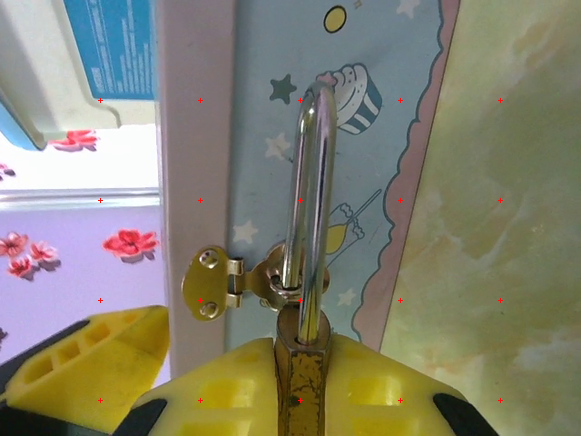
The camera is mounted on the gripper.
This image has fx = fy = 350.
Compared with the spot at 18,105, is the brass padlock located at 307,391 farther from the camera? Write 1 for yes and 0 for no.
0
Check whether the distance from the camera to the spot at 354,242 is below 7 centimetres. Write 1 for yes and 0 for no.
0
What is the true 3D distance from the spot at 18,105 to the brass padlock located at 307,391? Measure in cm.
27.2 centimetres
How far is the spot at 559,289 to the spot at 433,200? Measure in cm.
4.0 centimetres
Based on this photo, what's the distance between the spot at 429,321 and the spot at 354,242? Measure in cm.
3.3 centimetres
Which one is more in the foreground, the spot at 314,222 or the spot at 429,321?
The spot at 314,222
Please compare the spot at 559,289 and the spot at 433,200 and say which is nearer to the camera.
The spot at 559,289
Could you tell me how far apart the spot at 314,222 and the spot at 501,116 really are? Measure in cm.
5.0 centimetres
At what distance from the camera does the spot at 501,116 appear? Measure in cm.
8.2 centimetres
